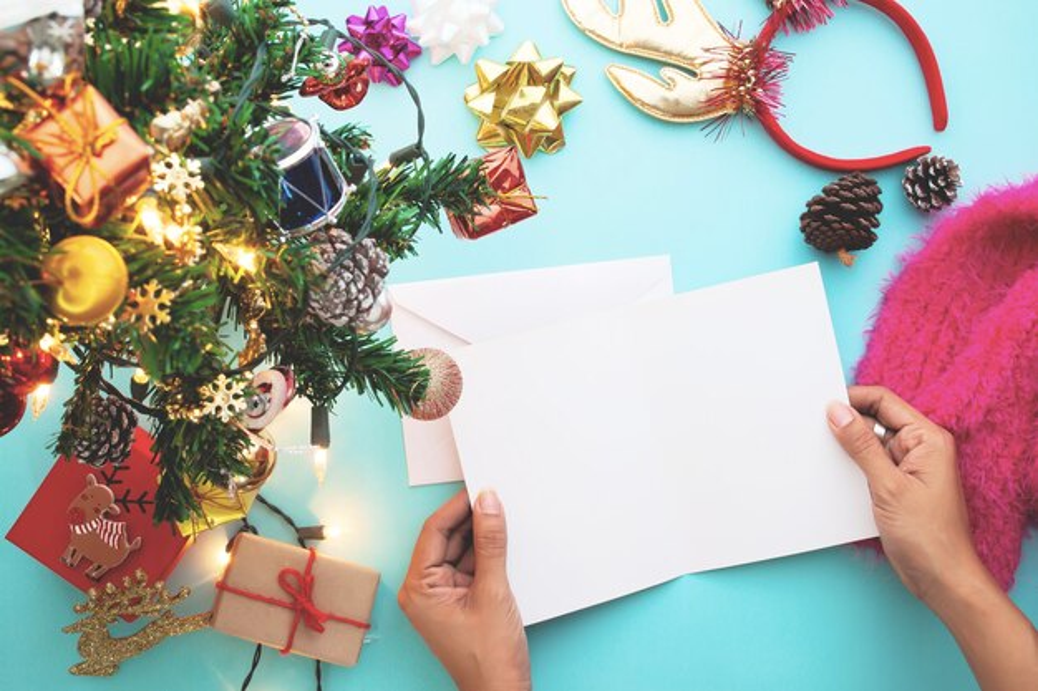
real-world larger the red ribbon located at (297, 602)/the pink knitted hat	The pink knitted hat
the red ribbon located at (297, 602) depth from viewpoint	767 millimeters
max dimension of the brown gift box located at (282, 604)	109 millimeters
